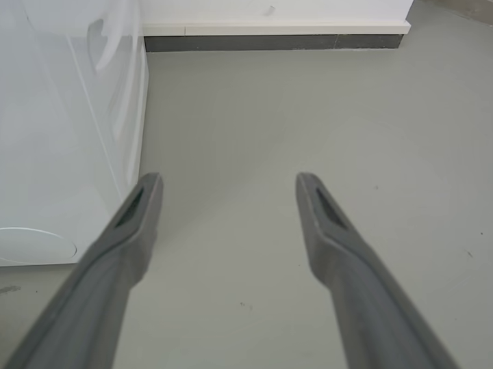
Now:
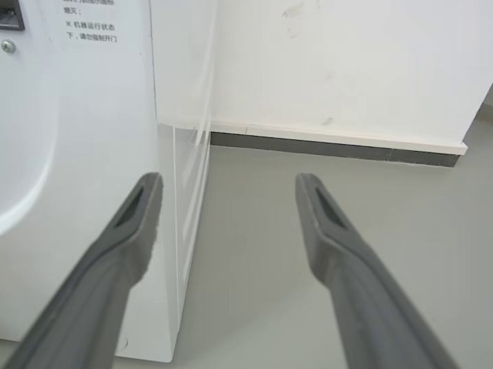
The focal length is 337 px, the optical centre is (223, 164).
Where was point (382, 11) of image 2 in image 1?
out of view
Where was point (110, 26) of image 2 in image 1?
out of view
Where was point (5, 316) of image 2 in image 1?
out of view
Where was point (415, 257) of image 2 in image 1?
[359, 138]
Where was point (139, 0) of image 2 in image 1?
out of view
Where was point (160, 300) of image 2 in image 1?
[94, 200]
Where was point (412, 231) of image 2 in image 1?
[357, 114]
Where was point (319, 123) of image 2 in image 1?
[260, 14]
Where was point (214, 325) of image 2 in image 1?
[169, 225]
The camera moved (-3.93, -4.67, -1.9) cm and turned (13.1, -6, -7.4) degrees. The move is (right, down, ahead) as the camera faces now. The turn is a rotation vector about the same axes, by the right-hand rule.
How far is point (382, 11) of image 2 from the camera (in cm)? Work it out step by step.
Match in image 1: out of view, so can't triangulate
Depth ≈ 73.2 cm
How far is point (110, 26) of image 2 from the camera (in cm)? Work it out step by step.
Match in image 1: out of view, so can't triangulate
Depth ≈ 19.5 cm
